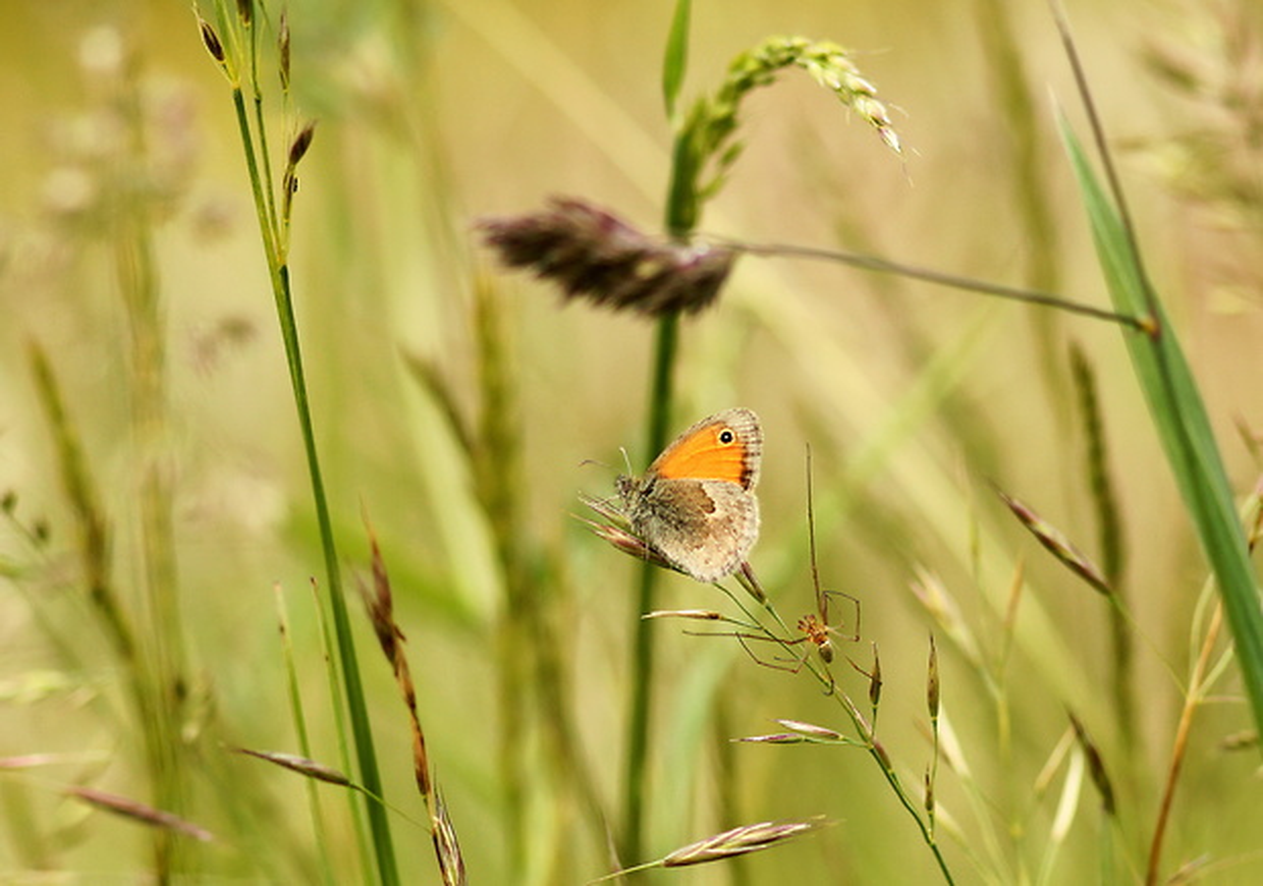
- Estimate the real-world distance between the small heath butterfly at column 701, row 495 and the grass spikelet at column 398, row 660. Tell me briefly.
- Best guess: 6.5 cm.
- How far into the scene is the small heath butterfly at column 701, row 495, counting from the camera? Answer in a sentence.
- The camera is 26.7 cm from the small heath butterfly at column 701, row 495.
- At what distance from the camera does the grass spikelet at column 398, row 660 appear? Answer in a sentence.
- The grass spikelet at column 398, row 660 sits about 21.4 cm away.
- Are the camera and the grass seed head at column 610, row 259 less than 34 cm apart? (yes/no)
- Yes.
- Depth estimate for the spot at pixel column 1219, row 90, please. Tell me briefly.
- About 32.0 cm.
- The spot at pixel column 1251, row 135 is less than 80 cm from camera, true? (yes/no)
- Yes.
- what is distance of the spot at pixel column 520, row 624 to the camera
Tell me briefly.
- Roughly 28.3 cm.
